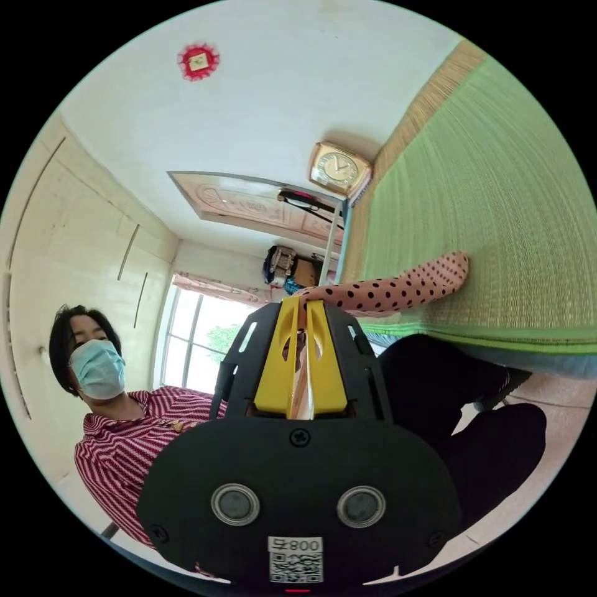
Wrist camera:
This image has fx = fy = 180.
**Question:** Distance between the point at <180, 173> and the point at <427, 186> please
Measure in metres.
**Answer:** 2.05 m

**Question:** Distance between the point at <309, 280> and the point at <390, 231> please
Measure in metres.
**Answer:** 2.18 m

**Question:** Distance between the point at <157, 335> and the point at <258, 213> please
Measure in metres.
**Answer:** 3.73 m

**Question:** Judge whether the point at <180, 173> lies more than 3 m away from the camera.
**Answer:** no

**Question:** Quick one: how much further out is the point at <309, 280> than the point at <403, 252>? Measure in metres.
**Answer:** 2.28 m

